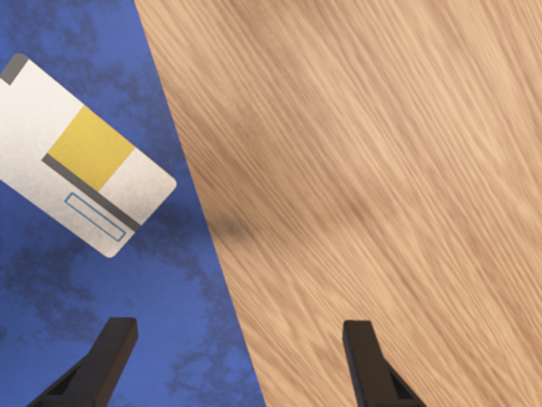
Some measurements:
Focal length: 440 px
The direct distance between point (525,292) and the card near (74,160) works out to 236 millimetres.
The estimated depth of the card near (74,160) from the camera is 199 millimetres.
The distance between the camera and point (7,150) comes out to 197 millimetres.
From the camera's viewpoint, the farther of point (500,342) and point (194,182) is point (500,342).
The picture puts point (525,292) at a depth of 230 millimetres.
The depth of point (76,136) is 195 millimetres.
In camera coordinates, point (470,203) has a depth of 212 millimetres.
